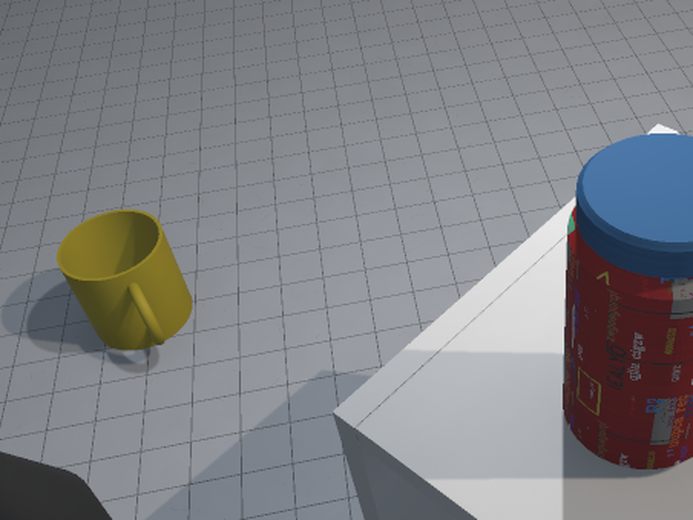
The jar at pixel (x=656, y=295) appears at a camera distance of 10.1 in.
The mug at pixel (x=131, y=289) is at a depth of 29.4 in.
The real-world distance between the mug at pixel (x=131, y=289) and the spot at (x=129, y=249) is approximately 3.9 in.
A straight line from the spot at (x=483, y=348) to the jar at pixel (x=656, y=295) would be 5.4 in long.
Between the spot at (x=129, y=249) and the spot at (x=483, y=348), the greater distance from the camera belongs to the spot at (x=129, y=249).
